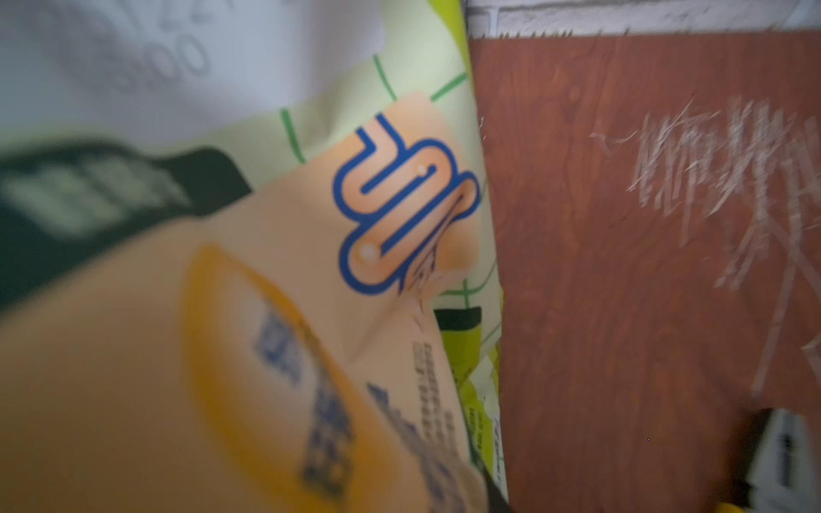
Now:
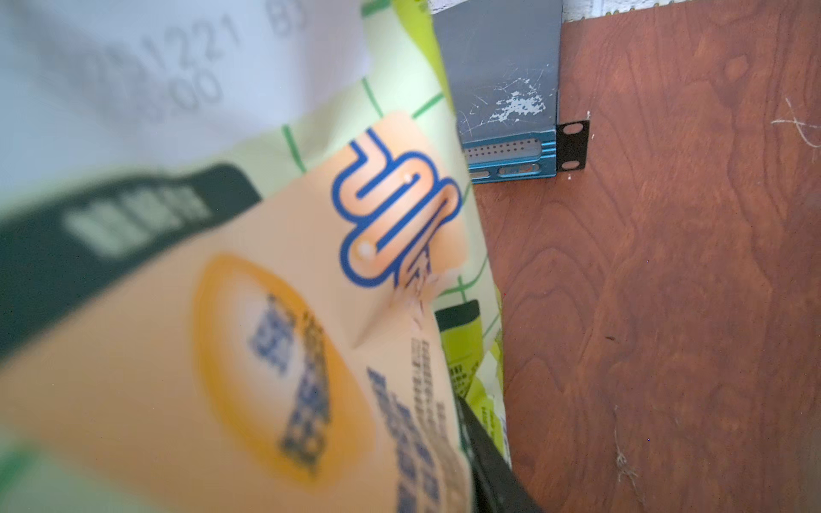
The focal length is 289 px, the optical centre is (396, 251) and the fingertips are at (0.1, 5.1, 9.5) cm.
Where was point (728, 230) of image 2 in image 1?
[559, 208]
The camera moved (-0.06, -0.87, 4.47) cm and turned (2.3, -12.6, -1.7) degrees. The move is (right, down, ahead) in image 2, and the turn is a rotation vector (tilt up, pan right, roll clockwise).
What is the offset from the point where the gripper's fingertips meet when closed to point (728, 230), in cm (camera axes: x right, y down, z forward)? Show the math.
Same point in image 1: (559, 208)
Lens distortion: small
With the camera's turn undone = (559, 208) rotated by (-2.3, 12.6, 1.7) degrees = (656, 220)
Shift in x = 656 - 728 = -72 px
Pixels from centre = 656 - 396 = 260 px
Depth = (focal length * move right - pixels from centre * move ahead) / shift = (289 * (-0.06) - 260 * 4.47) / (-72) = (-17.34 - 1162.2) / (-72) = -1179.54 / (-72) = 16.4 cm
Right of the camera ≈ 19.0 cm
Down from the camera ≈ -1.1 cm
Offset = (right, down, depth) - fingertips = (19.0, -1.1, 16.4) - (0.1, 5.1, 9.5) = (18.9, -6.2, 6.9) cm
If I closed now, would that point be between the fingertips? no
